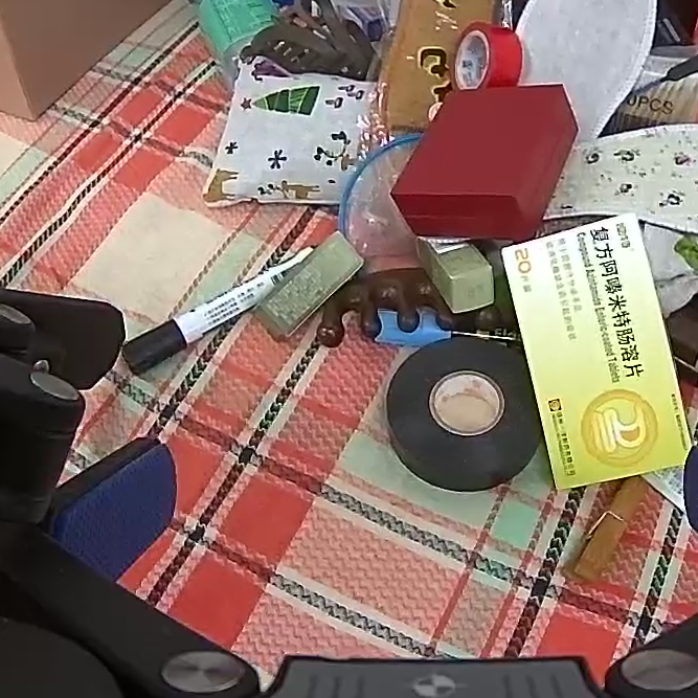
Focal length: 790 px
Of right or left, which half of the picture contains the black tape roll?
right

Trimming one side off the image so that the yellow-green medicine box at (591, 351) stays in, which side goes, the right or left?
left

